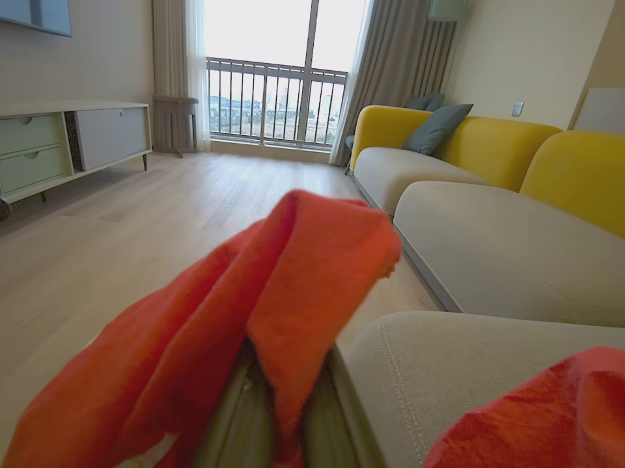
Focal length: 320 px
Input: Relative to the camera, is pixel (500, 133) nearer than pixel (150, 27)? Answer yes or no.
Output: yes
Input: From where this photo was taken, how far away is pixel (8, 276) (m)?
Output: Roughly 1.05 m.
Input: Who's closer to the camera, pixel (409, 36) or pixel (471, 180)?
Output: Pretty sure it's pixel (471, 180).
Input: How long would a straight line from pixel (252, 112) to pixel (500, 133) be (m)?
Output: About 2.73 m apart.
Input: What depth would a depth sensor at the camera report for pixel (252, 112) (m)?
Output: Maybe 3.80 m.
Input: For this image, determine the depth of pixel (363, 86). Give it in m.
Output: 3.54 m from the camera.
